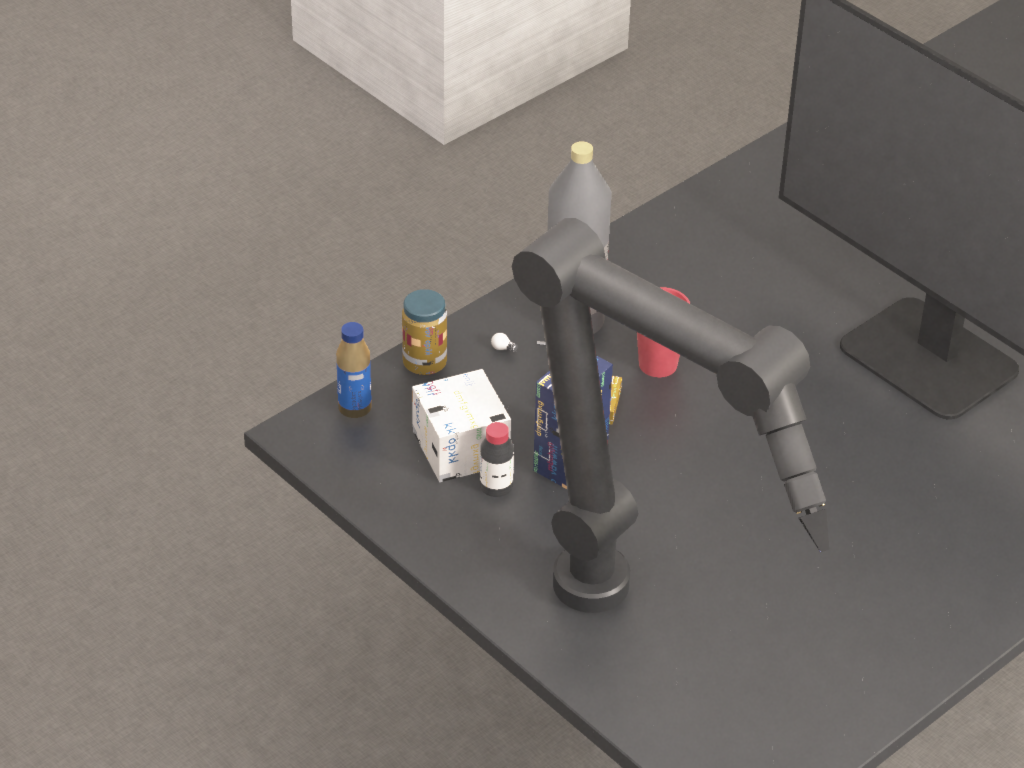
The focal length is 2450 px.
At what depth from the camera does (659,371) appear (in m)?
3.487

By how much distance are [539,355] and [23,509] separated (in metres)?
1.157

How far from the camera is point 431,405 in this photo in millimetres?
3318

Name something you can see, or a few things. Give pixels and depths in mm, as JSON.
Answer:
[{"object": "jar", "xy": [424, 332], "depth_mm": 3428}, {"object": "box", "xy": [455, 421], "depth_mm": 3296}]

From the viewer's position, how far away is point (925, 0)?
17.843 ft

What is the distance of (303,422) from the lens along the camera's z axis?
134.41 inches

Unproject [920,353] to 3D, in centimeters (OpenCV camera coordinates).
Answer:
(58.9, -4.4, 352.9)

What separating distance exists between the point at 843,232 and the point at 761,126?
61.88 inches

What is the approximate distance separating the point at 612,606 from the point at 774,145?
1042mm

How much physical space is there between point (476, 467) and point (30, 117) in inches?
81.64

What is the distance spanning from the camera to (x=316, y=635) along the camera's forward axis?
13.213 ft

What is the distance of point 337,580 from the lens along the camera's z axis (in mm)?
4118

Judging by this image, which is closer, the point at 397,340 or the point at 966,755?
the point at 966,755

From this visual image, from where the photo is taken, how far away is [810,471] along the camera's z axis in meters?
2.840

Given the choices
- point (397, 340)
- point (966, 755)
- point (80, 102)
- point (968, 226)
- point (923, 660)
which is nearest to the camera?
point (923, 660)

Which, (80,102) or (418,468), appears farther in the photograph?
(80,102)

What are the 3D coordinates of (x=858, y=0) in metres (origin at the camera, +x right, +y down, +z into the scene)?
(0.769, -0.851, 5.434)

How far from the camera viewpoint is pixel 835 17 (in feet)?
10.988
